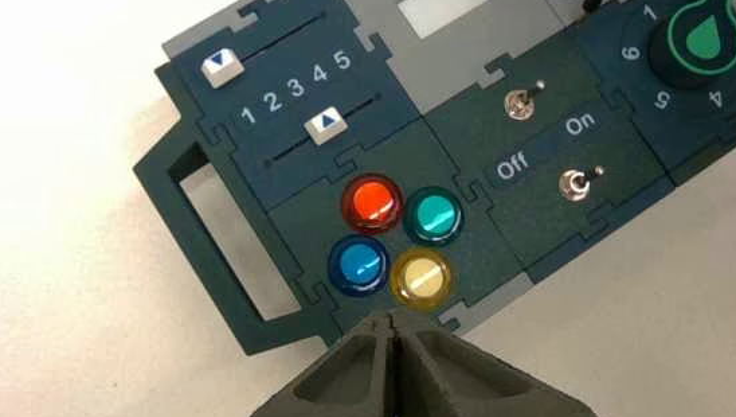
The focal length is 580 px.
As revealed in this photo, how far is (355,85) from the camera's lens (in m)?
0.321

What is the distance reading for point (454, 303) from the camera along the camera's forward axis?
0.305 metres

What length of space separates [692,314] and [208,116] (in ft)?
1.130

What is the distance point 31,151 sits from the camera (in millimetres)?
383

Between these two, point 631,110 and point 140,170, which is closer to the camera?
point 140,170

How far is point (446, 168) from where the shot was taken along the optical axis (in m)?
0.317

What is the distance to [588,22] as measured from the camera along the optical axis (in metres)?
0.338

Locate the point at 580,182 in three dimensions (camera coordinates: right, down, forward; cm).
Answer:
(11.6, -1.4, 32.1)

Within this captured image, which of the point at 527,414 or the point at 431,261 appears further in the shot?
the point at 431,261

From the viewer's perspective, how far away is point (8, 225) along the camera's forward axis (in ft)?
1.225

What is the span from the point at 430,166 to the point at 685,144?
0.144 metres

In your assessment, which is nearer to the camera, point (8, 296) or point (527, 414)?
point (527, 414)

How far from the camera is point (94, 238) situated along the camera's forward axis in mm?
377

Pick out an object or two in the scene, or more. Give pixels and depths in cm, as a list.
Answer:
- yellow button (422, 280): 29.8 cm
- knob (704, 35): 31.9 cm

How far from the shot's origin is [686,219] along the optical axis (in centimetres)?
41.3

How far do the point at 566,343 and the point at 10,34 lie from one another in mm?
433

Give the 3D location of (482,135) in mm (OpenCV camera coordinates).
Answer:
(62, -40, 322)

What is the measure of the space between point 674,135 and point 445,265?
15.1cm
